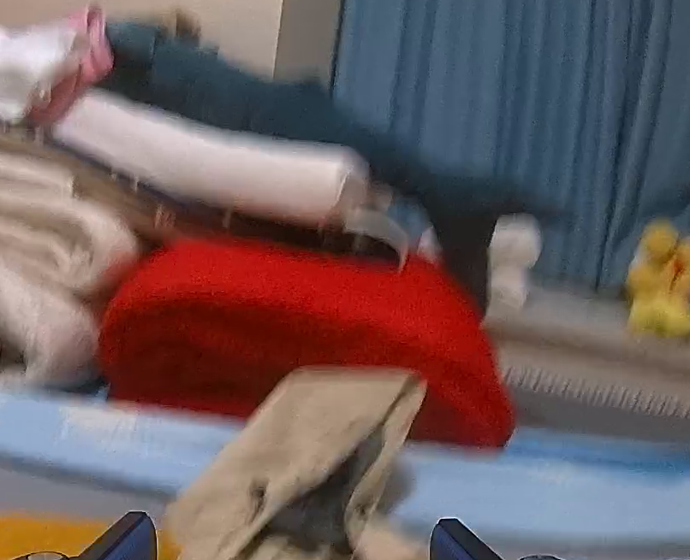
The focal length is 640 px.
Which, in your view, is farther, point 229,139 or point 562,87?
point 562,87

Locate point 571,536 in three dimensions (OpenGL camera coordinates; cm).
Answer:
(28.0, -29.9, -69.3)

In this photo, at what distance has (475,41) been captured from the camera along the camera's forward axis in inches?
74.25

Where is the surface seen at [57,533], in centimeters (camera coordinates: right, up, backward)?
(-26.5, -22.8, -51.2)

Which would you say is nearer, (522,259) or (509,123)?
(522,259)

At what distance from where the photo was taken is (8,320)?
2.655 feet

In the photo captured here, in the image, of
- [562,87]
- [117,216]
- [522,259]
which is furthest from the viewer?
[562,87]

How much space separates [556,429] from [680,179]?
1259mm

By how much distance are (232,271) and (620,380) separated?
2.953ft

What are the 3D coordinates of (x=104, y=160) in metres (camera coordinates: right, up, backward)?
(-0.363, 0.193, -0.925)

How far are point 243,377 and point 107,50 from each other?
2.034 ft

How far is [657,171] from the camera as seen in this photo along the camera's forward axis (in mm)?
1881

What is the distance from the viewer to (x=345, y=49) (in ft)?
6.335

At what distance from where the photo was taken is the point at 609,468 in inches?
35.05

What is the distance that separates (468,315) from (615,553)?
0.405 metres

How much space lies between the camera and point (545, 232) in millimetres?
1929

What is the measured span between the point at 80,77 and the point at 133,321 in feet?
1.521

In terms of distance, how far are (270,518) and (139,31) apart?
853mm

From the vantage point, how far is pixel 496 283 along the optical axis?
1355 millimetres

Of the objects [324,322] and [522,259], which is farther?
[522,259]

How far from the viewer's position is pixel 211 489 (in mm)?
570

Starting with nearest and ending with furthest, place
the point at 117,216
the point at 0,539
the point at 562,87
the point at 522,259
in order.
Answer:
the point at 0,539 < the point at 117,216 < the point at 522,259 < the point at 562,87

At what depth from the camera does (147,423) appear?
77.5 centimetres
